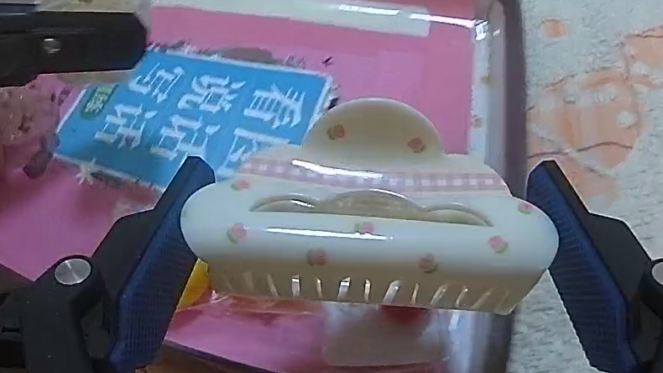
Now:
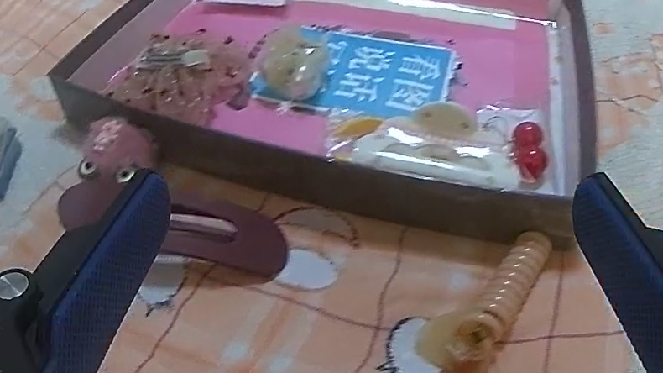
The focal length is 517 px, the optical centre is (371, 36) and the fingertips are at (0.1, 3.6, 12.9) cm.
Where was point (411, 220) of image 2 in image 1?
out of view
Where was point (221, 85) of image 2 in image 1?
[10, 145]
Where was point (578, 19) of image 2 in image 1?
[512, 17]
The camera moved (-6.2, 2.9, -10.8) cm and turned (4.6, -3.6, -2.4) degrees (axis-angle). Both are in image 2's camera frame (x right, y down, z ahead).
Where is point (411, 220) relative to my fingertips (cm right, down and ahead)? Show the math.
In image 1: out of view, so can't triangulate
Depth ≈ 23.0 cm
Right of the camera ≈ 1.9 cm
Down from the camera ≈ 8.6 cm
Offset = (right, down, depth) - fingertips = (1.9, 8.6, 23.0) - (0.1, 3.6, 12.9) = (1.8, 5.0, 10.1) cm
Would the fingertips close on that exact spot? no
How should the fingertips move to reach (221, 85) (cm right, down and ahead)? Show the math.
In image 1: (10, 145)
Lens distortion: too large to triangulate
Depth ≈ 30.1 cm
Right of the camera ≈ -9.0 cm
Down from the camera ≈ 2.9 cm
Offset = (right, down, depth) - fingertips = (-9.0, 2.9, 30.1) - (0.1, 3.6, 12.9) = (-9.1, -0.7, 17.2) cm
Would the fingertips close on that exact spot? no
